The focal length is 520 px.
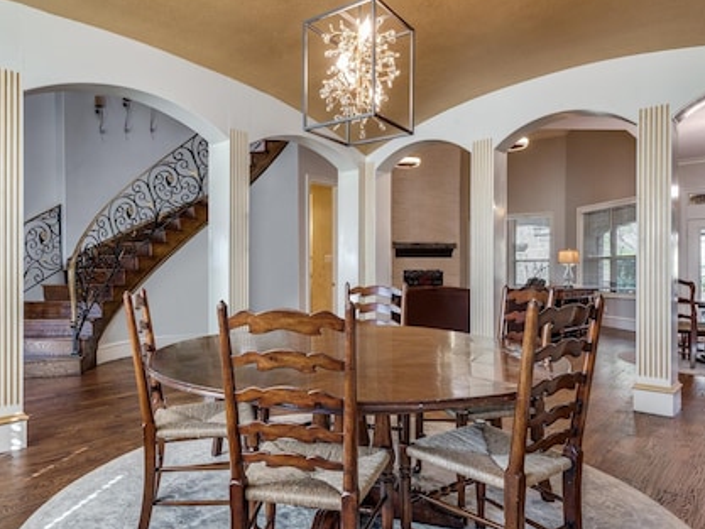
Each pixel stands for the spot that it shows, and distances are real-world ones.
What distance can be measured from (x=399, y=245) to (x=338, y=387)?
682cm

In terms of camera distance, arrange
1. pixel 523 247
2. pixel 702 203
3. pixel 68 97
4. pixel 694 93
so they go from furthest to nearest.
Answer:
pixel 523 247 → pixel 702 203 → pixel 68 97 → pixel 694 93

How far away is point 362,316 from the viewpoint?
476 centimetres

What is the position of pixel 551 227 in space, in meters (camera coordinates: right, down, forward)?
(3.71, -0.69, 10.17)

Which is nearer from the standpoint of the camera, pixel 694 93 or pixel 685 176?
pixel 694 93

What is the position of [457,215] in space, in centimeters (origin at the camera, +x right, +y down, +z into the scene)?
(176, -83, 910)

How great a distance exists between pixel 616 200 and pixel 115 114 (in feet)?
26.6

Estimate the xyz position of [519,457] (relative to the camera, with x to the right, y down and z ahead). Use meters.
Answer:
(0.51, 0.59, 1.63)

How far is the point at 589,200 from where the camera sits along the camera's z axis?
32.0 feet

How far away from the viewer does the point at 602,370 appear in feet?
19.1

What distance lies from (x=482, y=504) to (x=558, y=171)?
8939 millimetres

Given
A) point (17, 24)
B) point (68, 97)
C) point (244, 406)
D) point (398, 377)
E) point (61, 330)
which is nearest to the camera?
point (398, 377)

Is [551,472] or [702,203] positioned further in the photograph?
[702,203]

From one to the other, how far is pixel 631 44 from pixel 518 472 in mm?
3603

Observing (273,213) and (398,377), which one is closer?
(398,377)

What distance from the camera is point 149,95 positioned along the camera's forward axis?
3776 millimetres

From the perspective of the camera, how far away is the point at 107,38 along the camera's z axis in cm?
347

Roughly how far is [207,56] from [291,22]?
83 cm

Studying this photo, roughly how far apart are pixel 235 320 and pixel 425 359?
87 centimetres

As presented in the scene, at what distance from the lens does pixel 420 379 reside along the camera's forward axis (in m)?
1.75

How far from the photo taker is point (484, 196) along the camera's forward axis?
497 cm

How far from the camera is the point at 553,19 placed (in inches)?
141

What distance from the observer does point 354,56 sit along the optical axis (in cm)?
265
